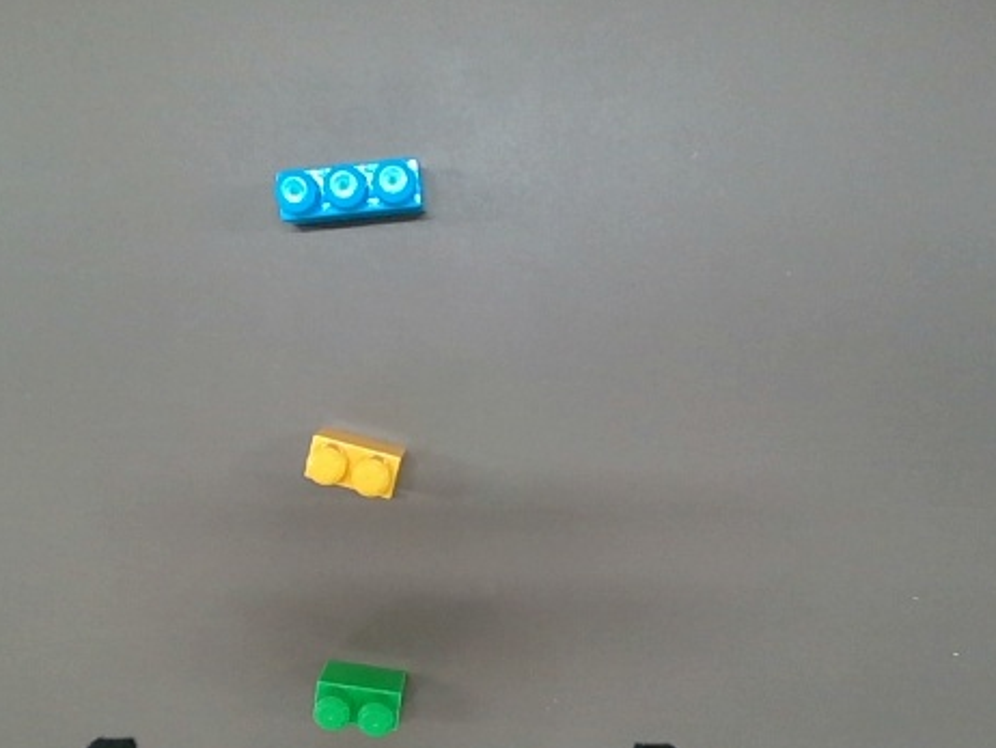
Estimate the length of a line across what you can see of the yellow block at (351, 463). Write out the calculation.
Real size ≈ 6.1 cm
Opposite edges: (310, 453), (398, 474)
Size in pixels = √((398 − 310)² + (474 − 453)²) = 90 px
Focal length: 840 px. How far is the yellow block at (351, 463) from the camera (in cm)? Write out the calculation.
Depth = focal length × real size ÷ size in pixels = 840 × 6.1 ÷ 90 = 56.9 cm
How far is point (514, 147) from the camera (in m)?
0.57
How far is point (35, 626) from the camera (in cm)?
64.8
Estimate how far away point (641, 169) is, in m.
0.57
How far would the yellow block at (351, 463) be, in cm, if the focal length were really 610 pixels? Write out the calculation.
Depth = focal length × real size ÷ size in pixels = 610 × 6.1 ÷ 90 = 41.3 cm
